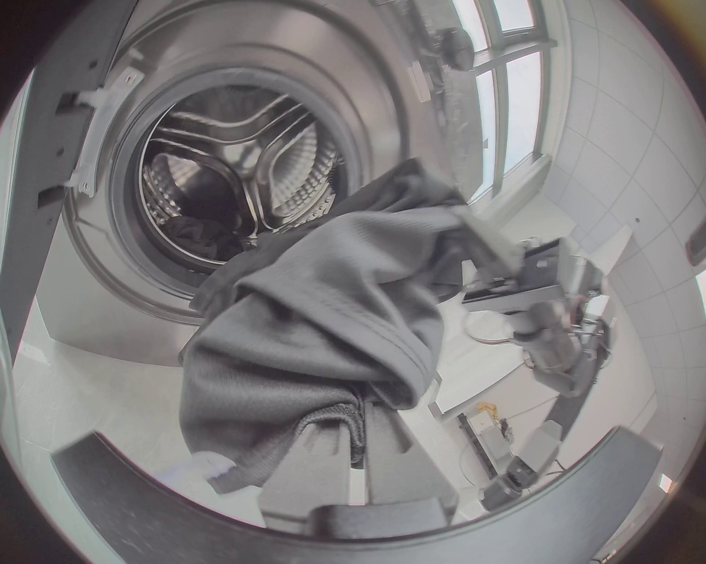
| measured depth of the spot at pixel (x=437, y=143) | 0.220 meters. |
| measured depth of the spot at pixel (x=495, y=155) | 1.343 meters. |
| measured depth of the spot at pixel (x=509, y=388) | 1.664 meters. |
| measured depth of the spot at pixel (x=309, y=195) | 0.538 meters. |
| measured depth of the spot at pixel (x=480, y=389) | 1.321 meters. |
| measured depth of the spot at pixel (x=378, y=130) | 0.190 meters. |
